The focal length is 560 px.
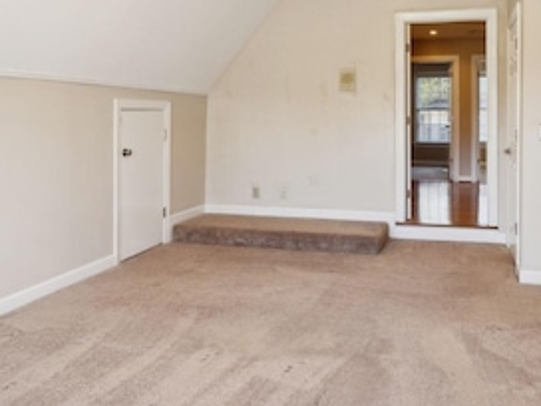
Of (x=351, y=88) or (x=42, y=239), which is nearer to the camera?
(x=42, y=239)

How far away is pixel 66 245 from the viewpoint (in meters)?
4.08

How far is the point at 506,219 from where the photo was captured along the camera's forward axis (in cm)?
492

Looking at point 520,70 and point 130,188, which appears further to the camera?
point 130,188

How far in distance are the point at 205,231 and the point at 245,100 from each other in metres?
1.46

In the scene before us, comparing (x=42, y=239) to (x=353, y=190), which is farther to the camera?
(x=353, y=190)

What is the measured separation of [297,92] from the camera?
5.60m

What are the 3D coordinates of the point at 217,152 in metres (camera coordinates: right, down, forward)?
(-0.54, -0.57, 5.99)

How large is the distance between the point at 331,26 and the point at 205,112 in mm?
1612

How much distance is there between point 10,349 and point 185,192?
8.98 ft

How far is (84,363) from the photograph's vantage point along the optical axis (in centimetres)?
294

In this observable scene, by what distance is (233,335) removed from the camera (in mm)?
3249

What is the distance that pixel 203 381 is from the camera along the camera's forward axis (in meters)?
2.73

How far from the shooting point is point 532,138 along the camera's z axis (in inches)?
152

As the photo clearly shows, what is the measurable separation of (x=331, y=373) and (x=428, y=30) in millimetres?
6493

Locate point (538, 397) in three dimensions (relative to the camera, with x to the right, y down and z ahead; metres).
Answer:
(1.16, 0.81, 2.46)

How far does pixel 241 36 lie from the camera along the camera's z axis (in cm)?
547

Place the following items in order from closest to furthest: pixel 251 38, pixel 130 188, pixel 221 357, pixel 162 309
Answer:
pixel 221 357, pixel 162 309, pixel 130 188, pixel 251 38

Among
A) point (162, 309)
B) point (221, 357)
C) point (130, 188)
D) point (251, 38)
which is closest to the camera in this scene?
point (221, 357)

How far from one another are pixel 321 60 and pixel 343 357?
3358mm

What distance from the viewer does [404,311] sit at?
11.6ft

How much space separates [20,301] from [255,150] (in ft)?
9.12

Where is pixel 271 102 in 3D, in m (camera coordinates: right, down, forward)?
(0.03, -1.06, 5.71)
